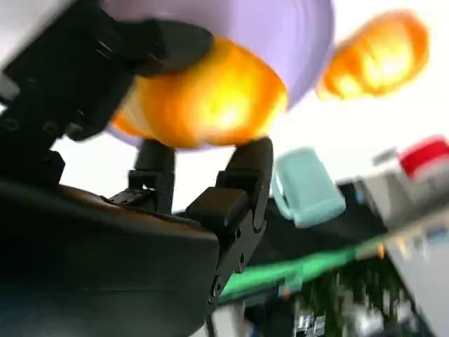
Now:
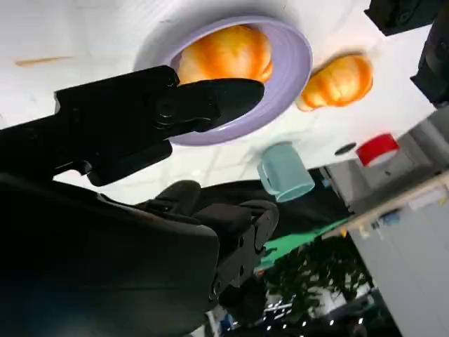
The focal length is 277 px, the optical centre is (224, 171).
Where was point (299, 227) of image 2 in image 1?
[328, 246]
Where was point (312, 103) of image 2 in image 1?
[340, 92]
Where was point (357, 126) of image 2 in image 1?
[400, 127]
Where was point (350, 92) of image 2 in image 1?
[397, 71]
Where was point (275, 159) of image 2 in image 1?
[292, 167]
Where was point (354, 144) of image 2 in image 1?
[395, 149]
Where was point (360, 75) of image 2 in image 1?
[412, 45]
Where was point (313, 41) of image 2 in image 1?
out of view
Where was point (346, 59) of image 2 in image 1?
[389, 23]
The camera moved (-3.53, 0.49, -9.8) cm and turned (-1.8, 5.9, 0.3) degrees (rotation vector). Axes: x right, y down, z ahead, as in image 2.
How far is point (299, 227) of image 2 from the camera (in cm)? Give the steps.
Match in image 1: (328, 246)
Lens distortion: small
With the camera's turn undone = (328, 246) rotated by (1.8, -5.9, -0.3) degrees = (296, 234)
Parallax in y = 234 - 227 = 7 px, too small to triangulate
Estimated depth: about 105.1 cm
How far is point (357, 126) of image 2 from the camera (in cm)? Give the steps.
Match in image 1: (400, 127)
Lens distortion: small
With the camera's turn undone = (400, 127) rotated by (1.8, -5.9, -0.3) degrees = (363, 120)
Parallax in x = 363 - 357 = 6 px, too small to triangulate
Estimated depth: about 57.8 cm
